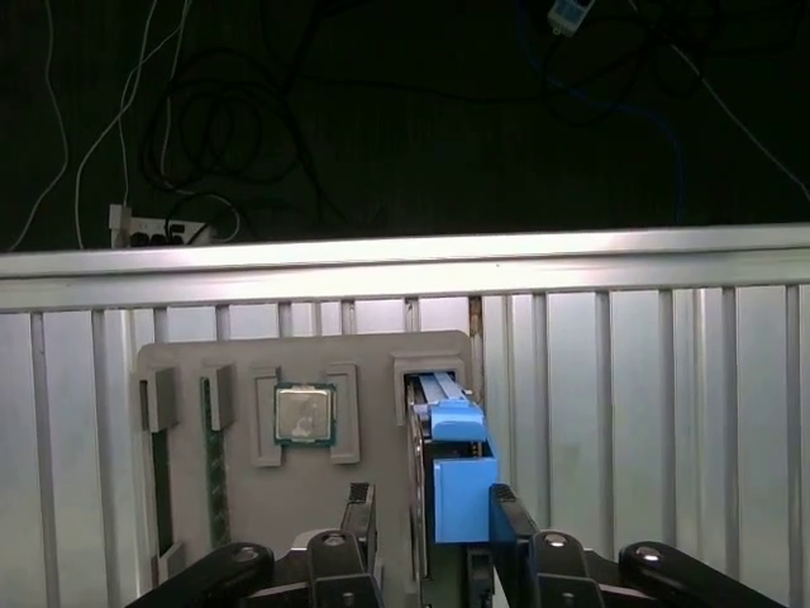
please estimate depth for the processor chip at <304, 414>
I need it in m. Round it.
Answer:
0.30 metres.
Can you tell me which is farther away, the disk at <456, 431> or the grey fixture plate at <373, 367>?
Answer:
The grey fixture plate.
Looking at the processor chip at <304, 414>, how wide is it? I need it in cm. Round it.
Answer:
4 centimetres.
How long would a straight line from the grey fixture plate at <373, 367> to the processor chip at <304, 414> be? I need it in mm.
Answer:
49 millimetres.
